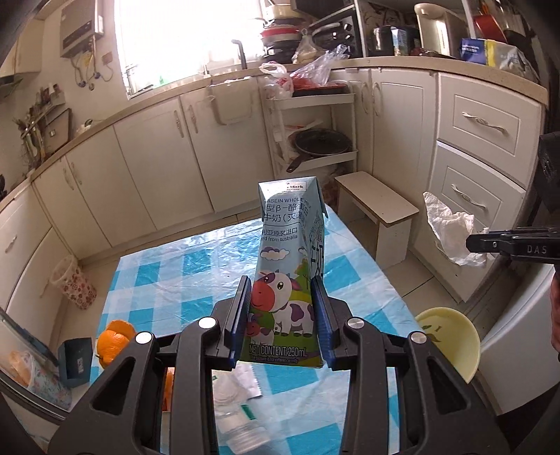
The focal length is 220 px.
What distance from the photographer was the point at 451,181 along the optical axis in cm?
47.9

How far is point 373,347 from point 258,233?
0.362 metres

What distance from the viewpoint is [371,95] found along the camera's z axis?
26.84 inches

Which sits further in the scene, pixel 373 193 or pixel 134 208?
pixel 134 208

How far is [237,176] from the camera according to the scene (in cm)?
108.7

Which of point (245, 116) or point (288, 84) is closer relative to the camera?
point (288, 84)

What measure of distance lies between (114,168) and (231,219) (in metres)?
0.731

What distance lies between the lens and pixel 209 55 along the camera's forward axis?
1.100 meters

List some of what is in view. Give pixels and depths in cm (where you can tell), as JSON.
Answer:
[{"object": "yellow basin", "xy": [452, 337]}, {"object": "blue-checked tablecloth", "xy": [168, 280], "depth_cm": 34.5}, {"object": "towel", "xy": [450, 231], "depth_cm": 16.8}, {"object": "blue box", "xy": [75, 362]}]

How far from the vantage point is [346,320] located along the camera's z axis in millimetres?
76

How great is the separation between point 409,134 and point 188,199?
1060 millimetres

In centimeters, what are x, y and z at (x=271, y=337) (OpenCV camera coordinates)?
(-0.3, 5.0, 8.9)

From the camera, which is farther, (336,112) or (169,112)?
(336,112)

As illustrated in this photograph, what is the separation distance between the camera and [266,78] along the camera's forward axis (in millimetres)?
761

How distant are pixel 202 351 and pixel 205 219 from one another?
3.884 feet

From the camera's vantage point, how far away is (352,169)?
0.991m

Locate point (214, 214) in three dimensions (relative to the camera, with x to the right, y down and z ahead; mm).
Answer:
(-358, -73, 1177)

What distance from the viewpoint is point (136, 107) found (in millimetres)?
722
